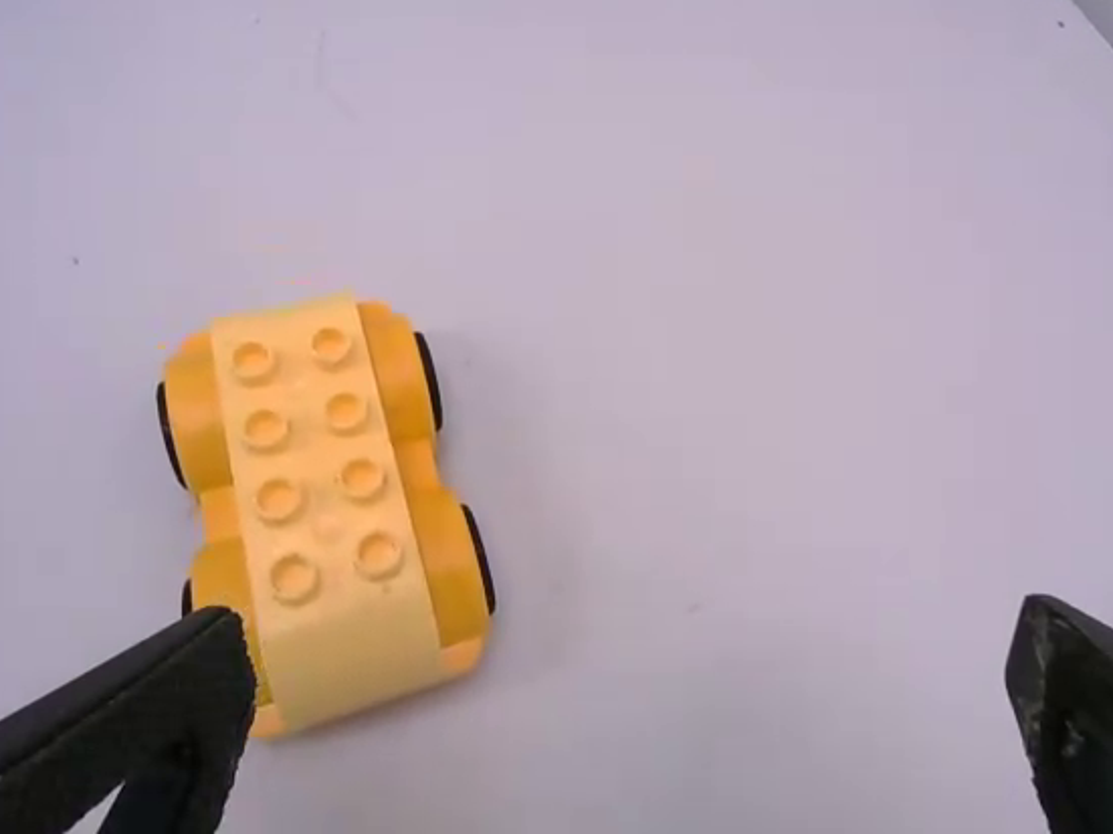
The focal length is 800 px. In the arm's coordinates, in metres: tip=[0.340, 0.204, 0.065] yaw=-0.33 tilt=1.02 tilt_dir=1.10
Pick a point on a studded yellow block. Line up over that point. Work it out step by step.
Studded yellow block: at (297, 410)
Where the gripper would land: (527, 739)
Gap right in the image ≈ -0.055 m
Gap up in the image ≈ 0.057 m
Image right, in the arm's axes = (cos(yaw), sin(yaw)) = (cos(-0.33), sin(-0.33)) = (0.946, -0.324)
Image up, in the arm's axes = (-sin(yaw), cos(yaw)) = (0.324, 0.946)
Move = gap right × image right + gap up × image up = -0.055 × (0.946, -0.324) + 0.057 × (0.324, 0.946) = (-0.034, 0.072) m
Goal = tip + move = (0.340, 0.204) + (-0.034, 0.072) = (0.306, 0.276) m
Length of the move = √((-0.034)² + 0.072²) = 0.080 m
Lined up before the move (within 0.02 m)? 0.080 ≥ 0.02, so no
